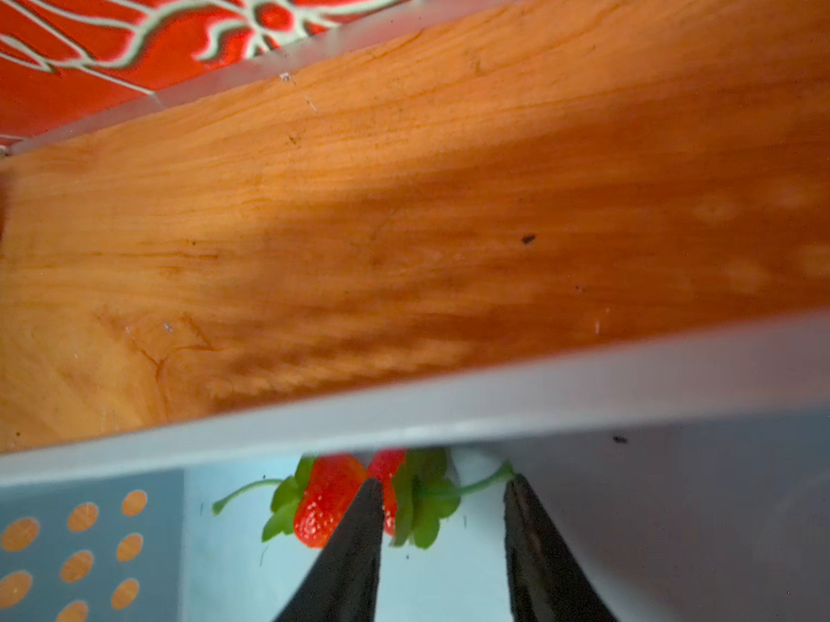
Relative to the jaws, the side-to-side position of the thin stem at column 263, row 483 is 7.7 centimetres to the left.
The along-axis distance from the fingertips to the thin stem at column 263, row 483 works out to 3.9 centimetres.
Relative to the jaws, the side-to-side position of the strawberry at column 397, row 455 is 1.7 centimetres to the left.
